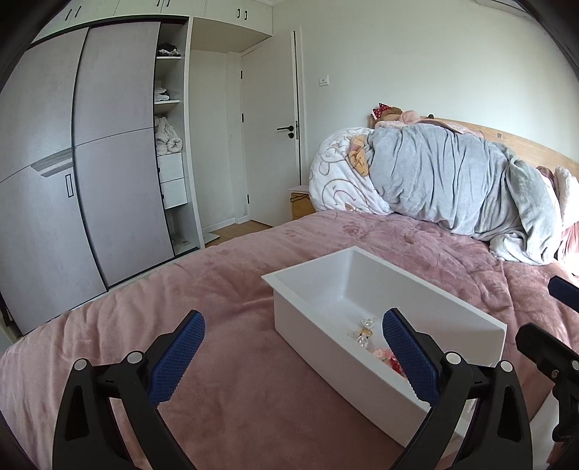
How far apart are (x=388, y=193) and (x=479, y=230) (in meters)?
0.398

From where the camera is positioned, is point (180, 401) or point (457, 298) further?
point (457, 298)

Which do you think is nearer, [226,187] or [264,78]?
[264,78]

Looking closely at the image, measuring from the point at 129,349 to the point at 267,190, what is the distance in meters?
2.152

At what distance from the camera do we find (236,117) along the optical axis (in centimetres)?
209.3

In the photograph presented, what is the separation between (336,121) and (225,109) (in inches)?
51.39

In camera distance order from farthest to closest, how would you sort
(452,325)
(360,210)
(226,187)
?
1. (226,187)
2. (360,210)
3. (452,325)

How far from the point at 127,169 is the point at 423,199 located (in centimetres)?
163.3

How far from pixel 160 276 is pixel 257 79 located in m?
2.249

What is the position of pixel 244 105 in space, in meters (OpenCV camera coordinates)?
(-0.512, -1.572, 2.012)

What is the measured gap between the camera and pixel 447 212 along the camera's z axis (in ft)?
2.192

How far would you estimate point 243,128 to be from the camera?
2.170 meters

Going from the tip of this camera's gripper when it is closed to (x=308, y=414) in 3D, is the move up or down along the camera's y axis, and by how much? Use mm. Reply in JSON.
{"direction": "down", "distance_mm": 148}

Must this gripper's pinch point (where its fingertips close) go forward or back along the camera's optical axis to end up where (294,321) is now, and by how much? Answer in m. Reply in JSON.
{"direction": "forward", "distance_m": 0.129}

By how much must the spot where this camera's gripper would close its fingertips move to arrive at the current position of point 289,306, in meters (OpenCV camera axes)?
(-0.003, 0.033, 0.128)

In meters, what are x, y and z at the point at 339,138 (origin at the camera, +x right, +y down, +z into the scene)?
(0.212, -0.488, 0.877)

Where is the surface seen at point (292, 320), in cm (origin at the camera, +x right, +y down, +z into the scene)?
(0.1, 8.8, 26.4)

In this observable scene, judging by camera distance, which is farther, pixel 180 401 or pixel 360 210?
pixel 360 210

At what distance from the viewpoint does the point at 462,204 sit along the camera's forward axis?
0.621 m

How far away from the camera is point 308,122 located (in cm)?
165.4

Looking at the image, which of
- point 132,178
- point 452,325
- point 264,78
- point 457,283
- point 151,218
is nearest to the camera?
point 452,325

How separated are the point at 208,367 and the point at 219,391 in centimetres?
3.9

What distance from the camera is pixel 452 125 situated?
2.187 feet

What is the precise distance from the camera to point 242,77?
1.879 meters

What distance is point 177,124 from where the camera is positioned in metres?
1.313

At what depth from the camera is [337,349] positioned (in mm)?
197

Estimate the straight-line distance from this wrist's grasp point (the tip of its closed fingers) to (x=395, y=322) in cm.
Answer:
6.1
